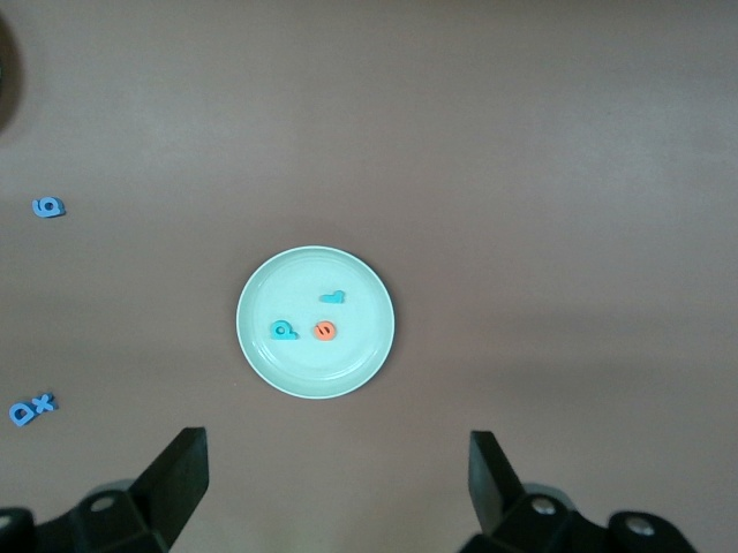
The real-world width of the blue plate seen at column 314, row 313 is close to 19.8 cm.
The distance between the lens and the blue plate seen at column 314, row 313 is 57.7 cm.
